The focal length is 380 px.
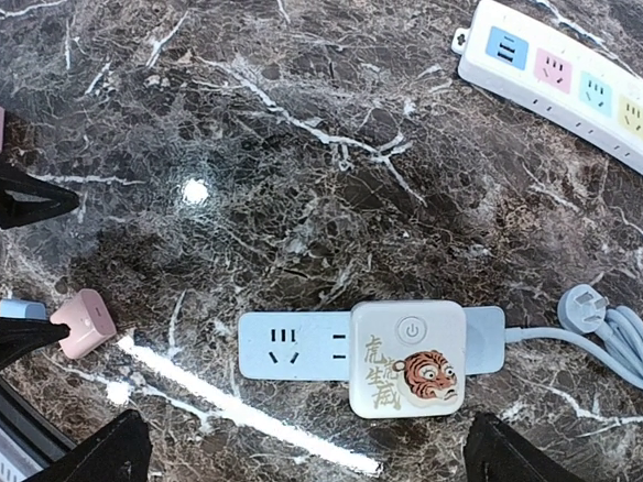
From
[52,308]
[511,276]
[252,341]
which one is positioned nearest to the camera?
[252,341]

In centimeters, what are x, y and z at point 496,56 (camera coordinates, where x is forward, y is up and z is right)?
(24.6, 14.1, 13.5)

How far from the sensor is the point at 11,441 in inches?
10.08

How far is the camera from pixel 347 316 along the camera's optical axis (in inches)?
9.05

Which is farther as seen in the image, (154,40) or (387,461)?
(154,40)

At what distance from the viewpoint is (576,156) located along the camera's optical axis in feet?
0.85

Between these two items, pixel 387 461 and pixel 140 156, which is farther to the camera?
pixel 140 156

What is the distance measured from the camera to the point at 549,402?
236 millimetres

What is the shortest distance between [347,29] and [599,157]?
0.801 ft

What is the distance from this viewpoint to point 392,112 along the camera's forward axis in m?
0.28

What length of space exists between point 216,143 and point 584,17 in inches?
15.32

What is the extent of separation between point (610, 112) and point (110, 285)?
0.43 meters

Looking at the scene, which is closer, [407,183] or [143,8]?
[407,183]

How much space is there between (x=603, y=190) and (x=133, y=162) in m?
0.40

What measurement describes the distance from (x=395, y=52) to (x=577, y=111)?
15.5 cm

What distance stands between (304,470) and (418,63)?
1.081ft

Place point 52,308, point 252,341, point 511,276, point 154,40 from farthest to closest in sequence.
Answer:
1. point 154,40
2. point 52,308
3. point 511,276
4. point 252,341

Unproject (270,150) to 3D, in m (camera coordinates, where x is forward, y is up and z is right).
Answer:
(0.278, 0.069, -0.038)

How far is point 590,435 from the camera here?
8.96 inches

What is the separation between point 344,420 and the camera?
0.808ft

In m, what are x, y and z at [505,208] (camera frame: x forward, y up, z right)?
(0.259, 0.025, 0.138)

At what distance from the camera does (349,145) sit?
27.4 cm

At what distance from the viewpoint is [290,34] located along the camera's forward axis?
0.960 feet
